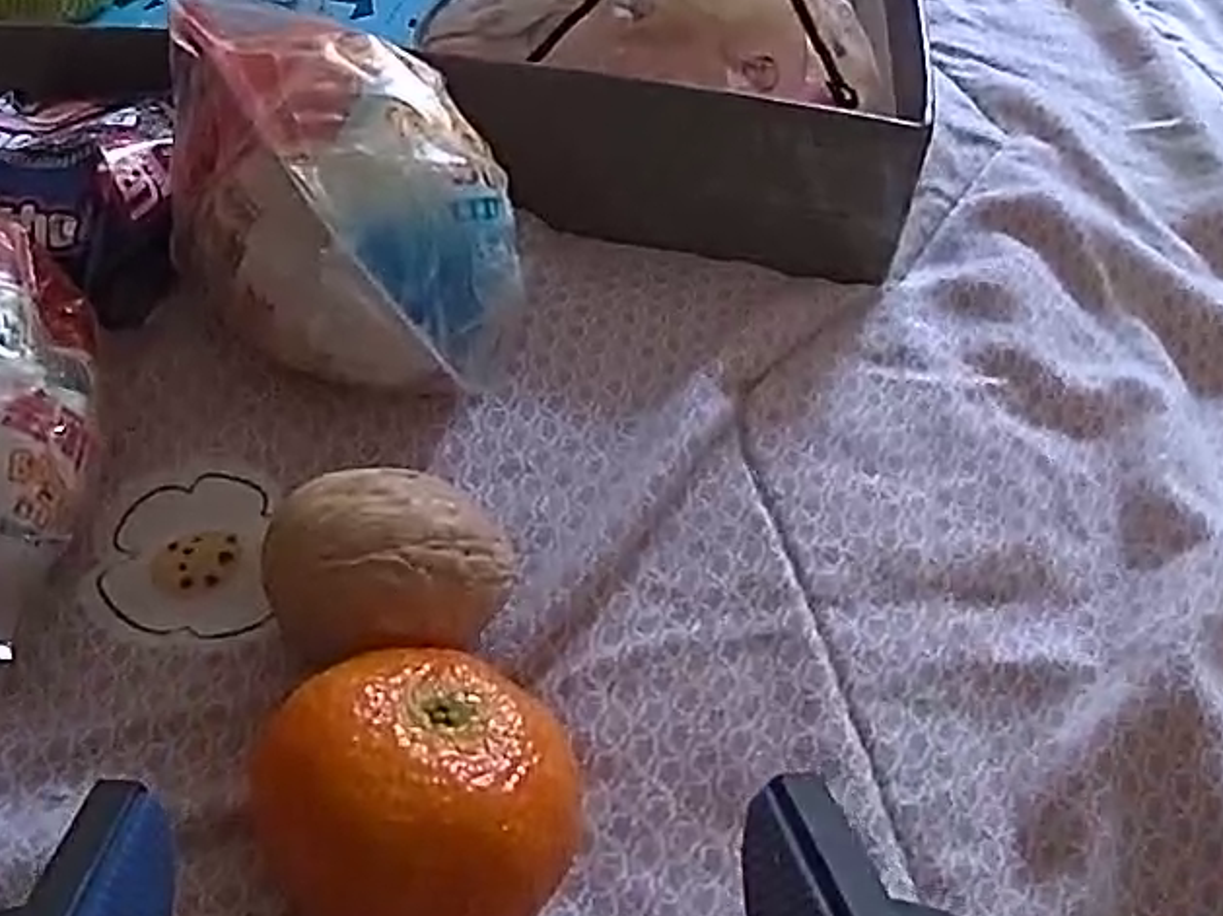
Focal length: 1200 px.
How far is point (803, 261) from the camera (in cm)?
23.3
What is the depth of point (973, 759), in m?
0.156
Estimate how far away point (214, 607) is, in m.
0.175
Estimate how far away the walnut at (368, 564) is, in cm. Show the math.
Real size ≈ 3.4 cm
Opposite edges: (263, 578), (514, 547)
Size in pixels = √((514 - 263)² + (578 - 547)²) = 253 px
Distance from the camera = focal length × real size / size in pixels = 1200 × 3.4 / 253 = 16.1 cm
